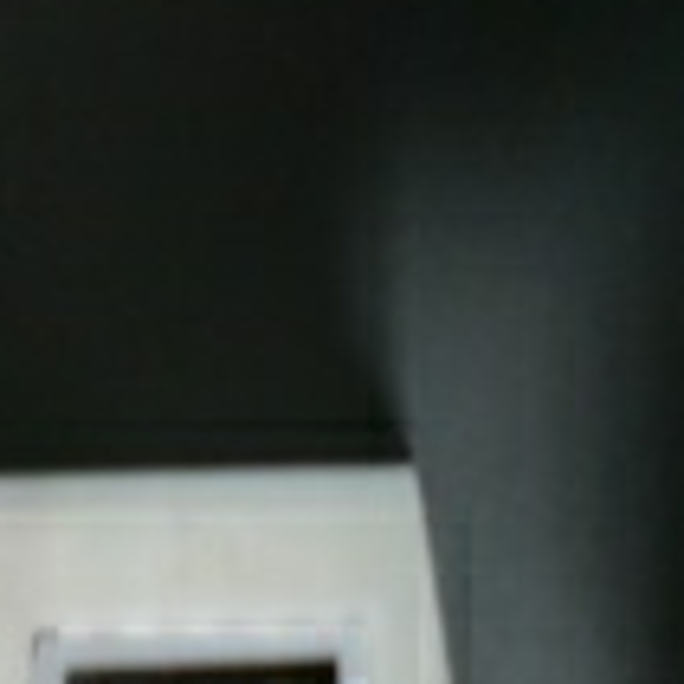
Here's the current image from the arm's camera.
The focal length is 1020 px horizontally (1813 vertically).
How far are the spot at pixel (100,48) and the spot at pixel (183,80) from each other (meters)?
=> Around 0.01 m, point to point.
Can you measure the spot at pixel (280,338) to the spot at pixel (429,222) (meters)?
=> Estimated: 0.02 m.
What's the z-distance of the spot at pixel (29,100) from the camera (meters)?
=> Close to 0.11 m.
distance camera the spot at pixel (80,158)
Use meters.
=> 0.11 m or so.
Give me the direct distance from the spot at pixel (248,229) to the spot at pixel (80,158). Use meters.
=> Roughly 0.02 m.
